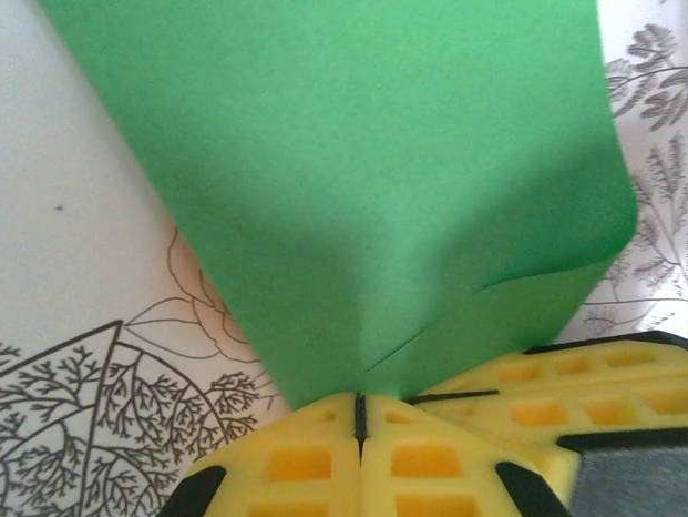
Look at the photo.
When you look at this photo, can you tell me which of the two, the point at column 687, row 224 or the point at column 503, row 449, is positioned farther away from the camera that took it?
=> The point at column 687, row 224.
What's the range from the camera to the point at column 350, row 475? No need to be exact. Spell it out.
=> Sixty-one millimetres.
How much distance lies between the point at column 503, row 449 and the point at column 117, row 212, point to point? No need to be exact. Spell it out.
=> Sixty-eight millimetres.
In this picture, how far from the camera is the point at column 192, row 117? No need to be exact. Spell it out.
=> Sixty-three millimetres.
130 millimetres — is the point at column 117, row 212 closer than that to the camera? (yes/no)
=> Yes.
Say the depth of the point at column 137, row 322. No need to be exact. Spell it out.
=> Sixty-eight millimetres.
